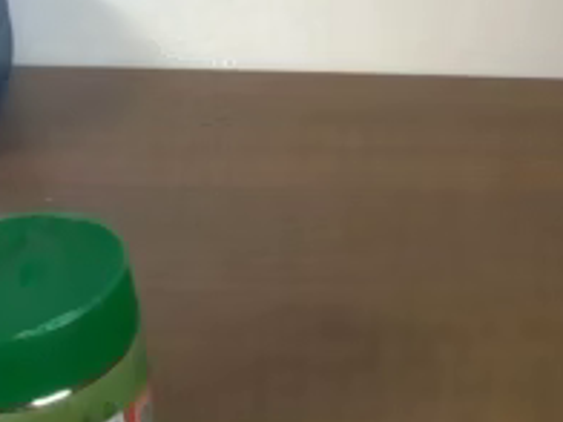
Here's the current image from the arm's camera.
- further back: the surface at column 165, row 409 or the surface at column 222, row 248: the surface at column 222, row 248
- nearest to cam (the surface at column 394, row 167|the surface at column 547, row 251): the surface at column 547, row 251
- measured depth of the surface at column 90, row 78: 0.635 m
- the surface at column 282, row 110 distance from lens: 0.584 m
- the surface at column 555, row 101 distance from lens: 0.588 m
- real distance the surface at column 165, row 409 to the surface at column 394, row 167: 0.208 m
